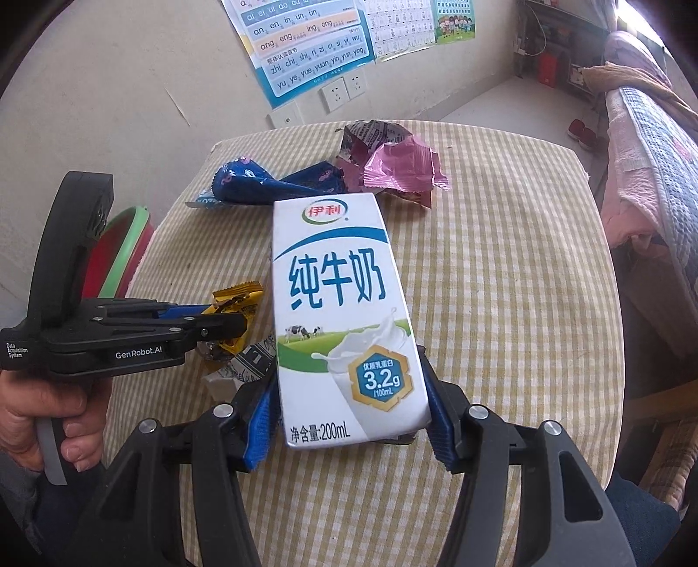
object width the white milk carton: 49mm
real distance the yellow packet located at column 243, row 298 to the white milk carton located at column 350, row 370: 132mm
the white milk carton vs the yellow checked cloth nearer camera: The white milk carton
